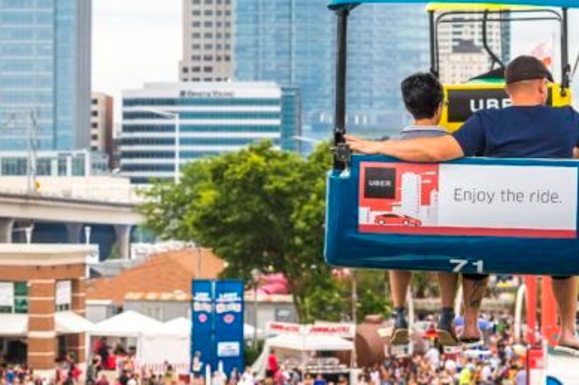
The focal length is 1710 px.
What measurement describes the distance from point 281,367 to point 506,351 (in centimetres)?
661

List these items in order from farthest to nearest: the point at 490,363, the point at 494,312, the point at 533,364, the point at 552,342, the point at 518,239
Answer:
1. the point at 494,312
2. the point at 490,363
3. the point at 533,364
4. the point at 552,342
5. the point at 518,239

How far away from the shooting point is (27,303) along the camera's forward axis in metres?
57.2

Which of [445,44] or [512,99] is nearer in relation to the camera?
[512,99]

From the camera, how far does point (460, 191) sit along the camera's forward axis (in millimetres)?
7706

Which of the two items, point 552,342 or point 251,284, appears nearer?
point 552,342

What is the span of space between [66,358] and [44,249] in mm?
3768

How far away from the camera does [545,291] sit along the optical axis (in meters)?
17.2

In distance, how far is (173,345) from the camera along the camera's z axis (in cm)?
4829

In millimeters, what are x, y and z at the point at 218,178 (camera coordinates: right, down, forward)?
(-2757, -551, 66504)

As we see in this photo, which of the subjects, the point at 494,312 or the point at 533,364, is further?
the point at 494,312

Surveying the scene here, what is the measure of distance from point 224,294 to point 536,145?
32.7 meters

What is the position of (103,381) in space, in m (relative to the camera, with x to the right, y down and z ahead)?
(-4.59, 4.67, 42.18)

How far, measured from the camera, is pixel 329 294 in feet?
210

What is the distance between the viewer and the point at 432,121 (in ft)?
26.2

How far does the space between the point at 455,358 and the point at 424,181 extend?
4204cm

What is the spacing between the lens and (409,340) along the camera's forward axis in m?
8.34

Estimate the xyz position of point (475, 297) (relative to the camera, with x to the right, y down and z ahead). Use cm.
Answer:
(91, 52, 844)

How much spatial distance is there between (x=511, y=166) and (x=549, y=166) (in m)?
0.17

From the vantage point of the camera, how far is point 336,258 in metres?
7.95

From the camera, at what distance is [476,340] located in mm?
8068

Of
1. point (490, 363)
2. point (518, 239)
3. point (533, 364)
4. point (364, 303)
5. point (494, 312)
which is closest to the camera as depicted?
point (518, 239)

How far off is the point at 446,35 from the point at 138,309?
5585cm
